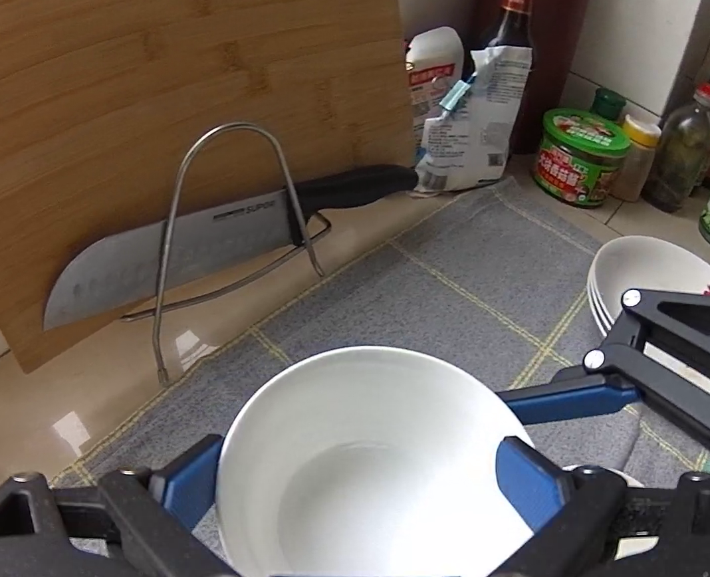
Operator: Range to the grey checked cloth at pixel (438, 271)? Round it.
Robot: 41 centimeters
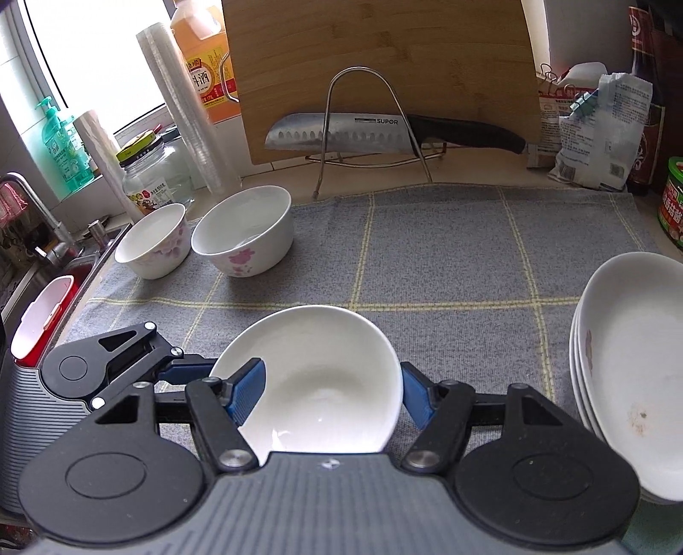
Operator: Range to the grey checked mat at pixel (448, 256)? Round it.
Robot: 26 centimeters
